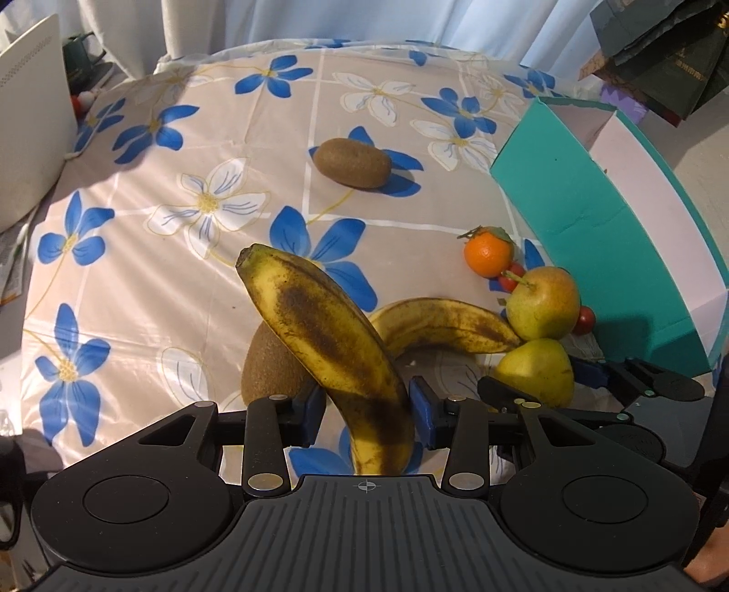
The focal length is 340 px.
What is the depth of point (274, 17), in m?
0.368
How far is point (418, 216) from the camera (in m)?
0.295
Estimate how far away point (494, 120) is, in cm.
38.4
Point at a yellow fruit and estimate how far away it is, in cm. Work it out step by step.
Position in the image: (317, 321)
Edges: (307, 370), (374, 329)
Span in the image = √((374 - 307)² + (370 - 329)²) = 79 px
Physical span ≈ 3.0 cm
Depth = focal length × physical span / span in the image = 340 × 3.0 / 79 = 12.9 cm
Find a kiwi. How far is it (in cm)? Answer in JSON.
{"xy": [353, 163], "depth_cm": 26.6}
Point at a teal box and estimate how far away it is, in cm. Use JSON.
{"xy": [611, 214], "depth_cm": 22.1}
